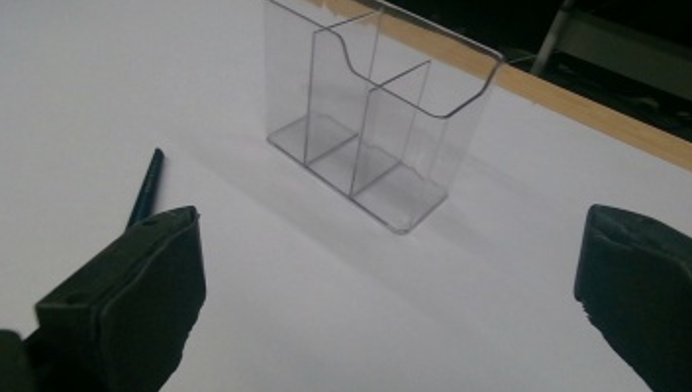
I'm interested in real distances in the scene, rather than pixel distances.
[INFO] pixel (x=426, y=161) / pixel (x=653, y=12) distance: 168.1 centimetres.
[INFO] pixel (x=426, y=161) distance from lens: 22.3 centimetres.
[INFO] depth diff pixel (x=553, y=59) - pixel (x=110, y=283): 157.9 centimetres.
